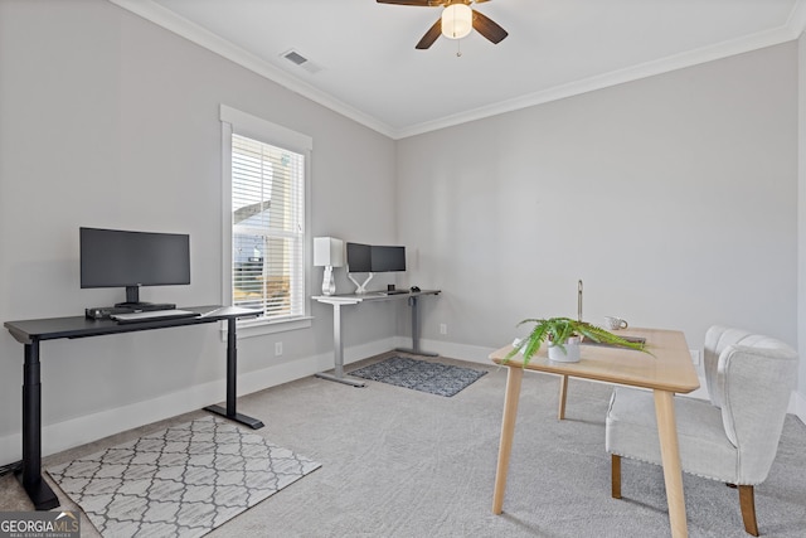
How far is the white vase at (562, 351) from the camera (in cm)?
163.6
